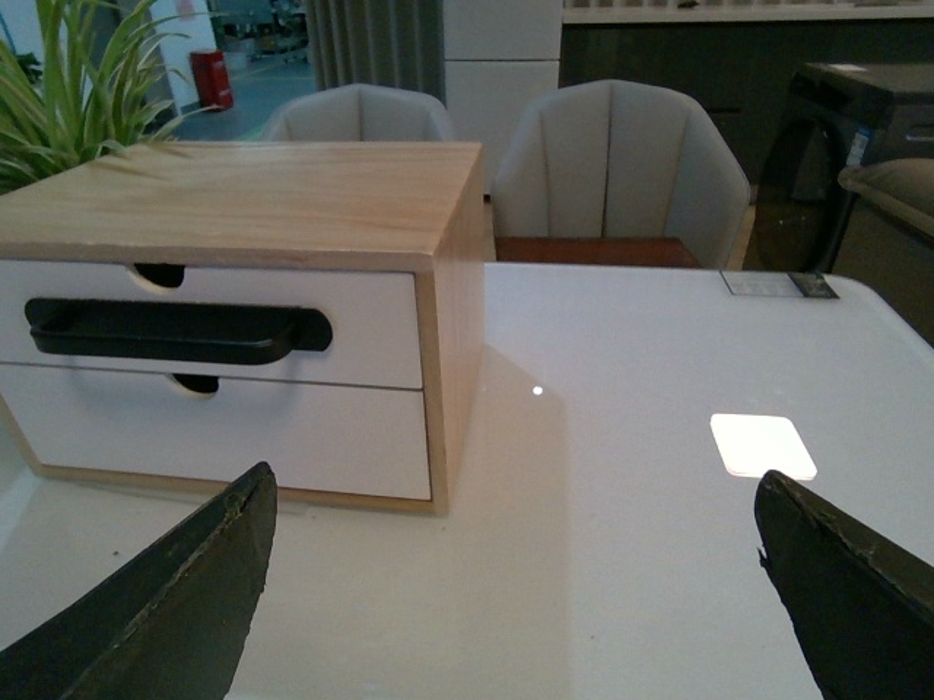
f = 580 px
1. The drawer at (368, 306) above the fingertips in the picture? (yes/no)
yes
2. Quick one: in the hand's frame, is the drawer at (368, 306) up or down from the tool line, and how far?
down: 0.076 meters
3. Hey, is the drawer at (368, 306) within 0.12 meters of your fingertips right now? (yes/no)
no
